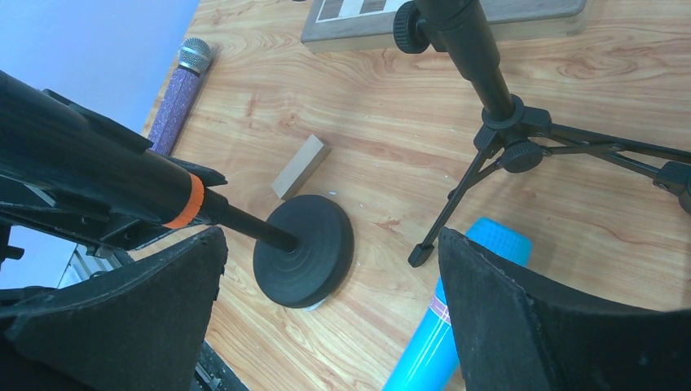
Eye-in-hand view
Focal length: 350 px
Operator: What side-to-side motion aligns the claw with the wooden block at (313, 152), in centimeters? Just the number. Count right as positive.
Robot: -2.5
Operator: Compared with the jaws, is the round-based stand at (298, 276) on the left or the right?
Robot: left
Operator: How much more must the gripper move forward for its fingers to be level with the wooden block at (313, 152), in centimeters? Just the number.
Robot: 18.5
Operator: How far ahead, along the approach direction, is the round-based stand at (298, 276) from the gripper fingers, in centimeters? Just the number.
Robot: 6.5
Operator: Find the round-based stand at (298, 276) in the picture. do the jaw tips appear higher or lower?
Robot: higher
